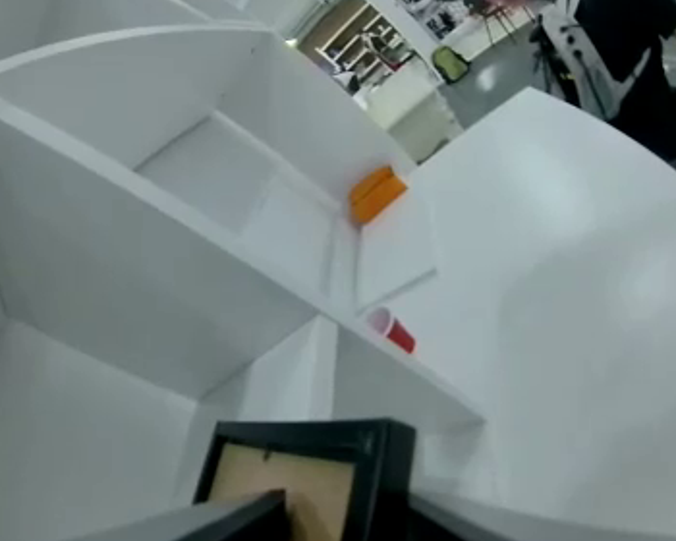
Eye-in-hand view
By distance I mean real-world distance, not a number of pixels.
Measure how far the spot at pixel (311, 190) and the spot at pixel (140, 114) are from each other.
approximately 20.6 inches
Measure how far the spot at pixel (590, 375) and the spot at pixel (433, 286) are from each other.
approximately 11.2 inches
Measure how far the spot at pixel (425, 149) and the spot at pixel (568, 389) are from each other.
approximately 51.2 inches
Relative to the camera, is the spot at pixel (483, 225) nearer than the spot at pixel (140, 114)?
no
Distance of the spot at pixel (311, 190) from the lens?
approximately 32.6 inches
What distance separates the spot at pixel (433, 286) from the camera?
approximately 19.5 inches
